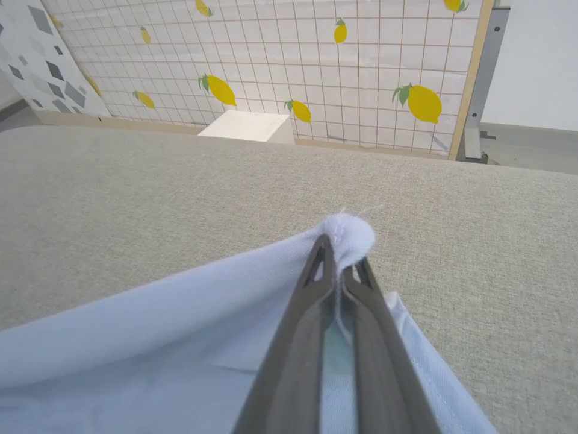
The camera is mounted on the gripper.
depth to the wall panel located at column 326, row 67: 0.688 m
the white box located at column 245, row 127 depth: 0.831 m
the point at column 108, row 152 distance from lens: 0.397 m
